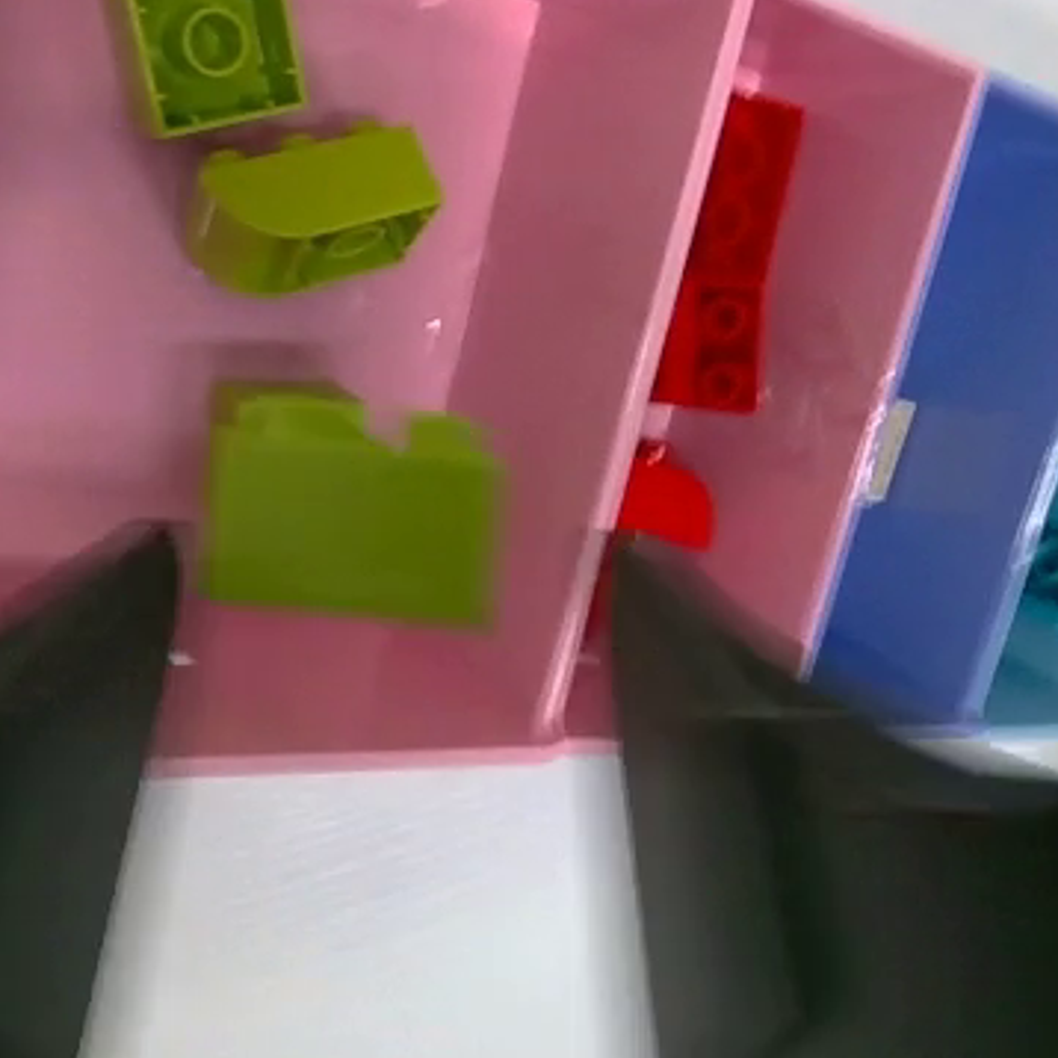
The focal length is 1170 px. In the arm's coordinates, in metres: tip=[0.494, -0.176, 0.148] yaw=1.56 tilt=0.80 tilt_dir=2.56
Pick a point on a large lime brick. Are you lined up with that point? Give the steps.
Large lime brick: pixel (350, 500)
Going straight down, the gripper lands at: (372, 549)
Gap right in the picture ~ -0.002 m
Gap up in the picture ~ 0.006 m
Picture right, in the arm's axes = (cos(yaw), sin(yaw)) = (cos(1.56), sin(1.56)) = (0.011, 1.000)
Picture up, in the arm's axes = (-sin(yaw), cos(yaw)) = (-1.000, 0.011)
Move = gap right * picture right + gap up * picture up = -0.002 * (0.011, 1.000) + 0.006 * (-1.000, 0.011) = (-0.006, -0.002) m
New position = tip + move = (0.494, -0.176) + (-0.006, -0.002) = (0.488, -0.178) m
Length of the move = sqrt((-0.006)**2 + (-0.002)**2) = 0.006 m
Lined up (within 0.02 m)? 0.006 < 0.02, so yes
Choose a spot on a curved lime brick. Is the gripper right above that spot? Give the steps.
Curved lime brick: pixel (314, 205)
Going straight down, the gripper lands at: (372, 549)
Gap right in the picture ~ 0.032 m, after correcting for the viewing angle (in raw pixels, the point is left of the landing spot)
Gap up in the picture ~ 0.039 m
Picture right, in the arm's axes = (cos(yaw), sin(yaw)) = (cos(1.56), sin(1.56)) = (0.011, 1.000)
Picture up, in the arm's axes = (-sin(yaw), cos(yaw)) = (-1.000, 0.011)
Move = gap right * picture right + gap up * picture up = 0.032 * (0.011, 1.000) + 0.039 * (-1.000, 0.011) = (-0.039, 0.032) m
New position = tip + move = (0.494, -0.176) + (-0.039, 0.032) = (0.455, -0.144) m
Length of the move = sqrt((-0.039)**2 + 0.032**2) = 0.050 m
Lined up (within 0.02 m)? 0.050 >= 0.02, so no
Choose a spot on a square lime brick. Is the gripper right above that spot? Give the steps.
Square lime brick: pixel (208, 42)
Going straight down, the gripper lands at: (372, 549)
Gap right in the picture ~ 0.014 m, after correcting for the viewing angle (in raw pixels, the point is left of the landing spot)
Gap up in the picture ~ 0.070 m
Picture right, in the arm's axes = (cos(yaw), sin(yaw)) = (cos(1.56), sin(1.56)) = (0.011, 1.000)
Picture up, in the arm's axes = (-sin(yaw), cos(yaw)) = (-1.000, 0.011)
Move = gap right * picture right + gap up * picture up = 0.014 * (0.011, 1.000) + 0.070 * (-1.000, 0.011) = (-0.070, 0.015) m
New position = tip + move = (0.494, -0.176) + (-0.070, 0.015) = (0.424, -0.161) m
Length of the move = sqrt((-0.070)**2 + 0.015**2) = 0.072 m
Lined up (within 0.02 m)? 0.072 >= 0.02, so no
